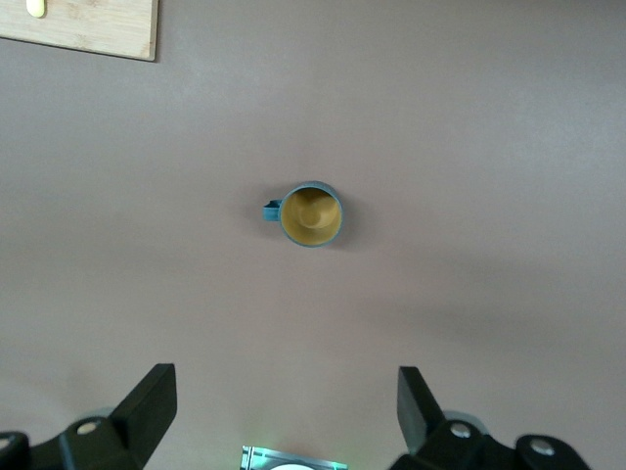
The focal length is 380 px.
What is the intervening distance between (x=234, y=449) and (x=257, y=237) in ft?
1.348

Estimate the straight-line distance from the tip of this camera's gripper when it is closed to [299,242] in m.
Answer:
0.354

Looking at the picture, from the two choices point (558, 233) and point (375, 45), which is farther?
point (558, 233)

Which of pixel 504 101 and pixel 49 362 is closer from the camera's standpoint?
pixel 504 101

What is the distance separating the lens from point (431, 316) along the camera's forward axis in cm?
61.2

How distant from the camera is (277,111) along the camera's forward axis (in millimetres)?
552

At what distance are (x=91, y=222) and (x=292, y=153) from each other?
1.142 ft

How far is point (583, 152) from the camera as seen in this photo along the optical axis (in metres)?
0.540

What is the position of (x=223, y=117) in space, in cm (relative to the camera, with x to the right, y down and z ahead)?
(-13.6, -17.6, 55.9)

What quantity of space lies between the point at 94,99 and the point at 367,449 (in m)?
0.738

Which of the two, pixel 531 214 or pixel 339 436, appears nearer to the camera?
pixel 531 214

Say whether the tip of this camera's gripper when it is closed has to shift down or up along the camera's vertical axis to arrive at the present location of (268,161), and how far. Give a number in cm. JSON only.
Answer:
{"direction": "up", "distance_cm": 17.3}

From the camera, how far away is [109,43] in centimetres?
53.7

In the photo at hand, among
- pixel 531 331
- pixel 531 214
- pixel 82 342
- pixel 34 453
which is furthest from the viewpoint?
pixel 82 342

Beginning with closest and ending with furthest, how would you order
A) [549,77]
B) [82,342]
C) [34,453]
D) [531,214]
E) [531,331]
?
1. [34,453]
2. [549,77]
3. [531,214]
4. [531,331]
5. [82,342]

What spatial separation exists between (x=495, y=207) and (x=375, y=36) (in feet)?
0.991

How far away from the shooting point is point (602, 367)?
61.5 cm

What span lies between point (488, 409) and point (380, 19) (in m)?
0.645

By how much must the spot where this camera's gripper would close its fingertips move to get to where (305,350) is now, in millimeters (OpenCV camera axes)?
(-6, 132, 476)

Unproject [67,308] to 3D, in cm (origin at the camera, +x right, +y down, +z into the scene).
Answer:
(-42.8, 12.5, 64.9)

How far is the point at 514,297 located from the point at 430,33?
414 millimetres

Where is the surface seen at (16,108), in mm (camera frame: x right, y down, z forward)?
(-458, -196, 574)

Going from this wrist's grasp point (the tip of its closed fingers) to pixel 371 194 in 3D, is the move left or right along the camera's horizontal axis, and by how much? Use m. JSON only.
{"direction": "right", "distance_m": 0.095}

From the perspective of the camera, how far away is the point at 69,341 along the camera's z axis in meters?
0.663

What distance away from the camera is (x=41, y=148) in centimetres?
58.6

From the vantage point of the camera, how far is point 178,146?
1.880ft

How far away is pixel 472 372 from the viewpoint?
63.1 cm
